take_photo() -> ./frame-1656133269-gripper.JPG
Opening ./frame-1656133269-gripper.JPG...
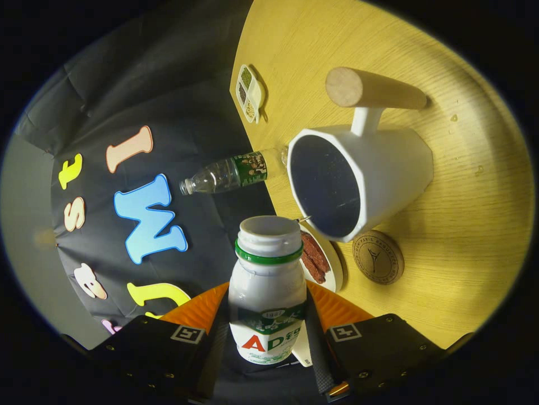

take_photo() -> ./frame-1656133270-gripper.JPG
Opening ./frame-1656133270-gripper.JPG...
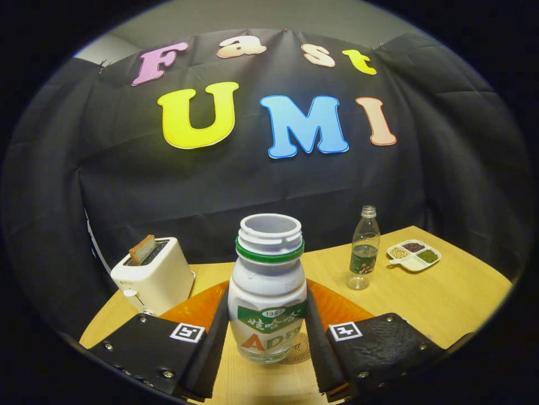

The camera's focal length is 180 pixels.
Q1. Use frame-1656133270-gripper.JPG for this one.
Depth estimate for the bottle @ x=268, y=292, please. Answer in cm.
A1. Roughly 9.4cm.

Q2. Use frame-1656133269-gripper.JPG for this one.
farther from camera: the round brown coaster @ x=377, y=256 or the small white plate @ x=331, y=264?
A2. The small white plate.

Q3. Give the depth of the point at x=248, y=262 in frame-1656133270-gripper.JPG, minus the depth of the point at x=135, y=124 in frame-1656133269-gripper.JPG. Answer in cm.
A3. -57.9cm.

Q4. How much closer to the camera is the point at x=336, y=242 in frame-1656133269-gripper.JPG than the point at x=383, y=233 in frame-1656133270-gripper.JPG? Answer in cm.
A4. 47.4cm.

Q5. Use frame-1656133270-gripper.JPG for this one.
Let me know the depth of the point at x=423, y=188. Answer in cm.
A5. Roughly 81.1cm.

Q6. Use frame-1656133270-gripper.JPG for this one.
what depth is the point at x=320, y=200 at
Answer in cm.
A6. Roughly 70.3cm.

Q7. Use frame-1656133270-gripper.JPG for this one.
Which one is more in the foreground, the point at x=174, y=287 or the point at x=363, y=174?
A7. The point at x=174, y=287.

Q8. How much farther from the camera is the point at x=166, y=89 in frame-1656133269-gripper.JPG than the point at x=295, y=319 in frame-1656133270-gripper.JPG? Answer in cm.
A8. 55.9cm.

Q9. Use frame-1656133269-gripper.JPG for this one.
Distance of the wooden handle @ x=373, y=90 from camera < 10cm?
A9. Yes.

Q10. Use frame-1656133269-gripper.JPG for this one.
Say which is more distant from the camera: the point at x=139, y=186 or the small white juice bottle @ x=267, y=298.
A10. The point at x=139, y=186.

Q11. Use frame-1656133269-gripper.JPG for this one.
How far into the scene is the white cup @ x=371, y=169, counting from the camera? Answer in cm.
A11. Roughly 8.4cm.

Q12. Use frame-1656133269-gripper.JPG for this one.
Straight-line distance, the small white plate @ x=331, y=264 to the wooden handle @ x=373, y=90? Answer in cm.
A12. Roughly 29.7cm.

